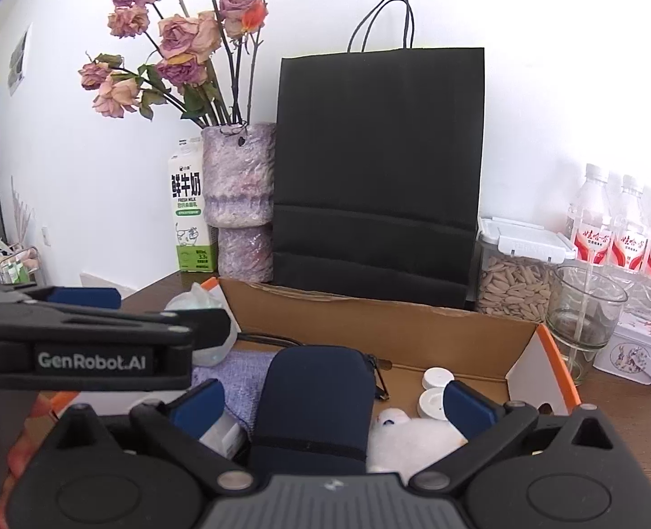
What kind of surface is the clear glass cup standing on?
A brown tabletop
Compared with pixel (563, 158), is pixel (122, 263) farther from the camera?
yes
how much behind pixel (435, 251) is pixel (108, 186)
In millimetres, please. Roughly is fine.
422 millimeters
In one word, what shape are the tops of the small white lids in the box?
Round
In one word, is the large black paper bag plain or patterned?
Plain
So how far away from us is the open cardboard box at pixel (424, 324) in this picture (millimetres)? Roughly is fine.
293 millimeters
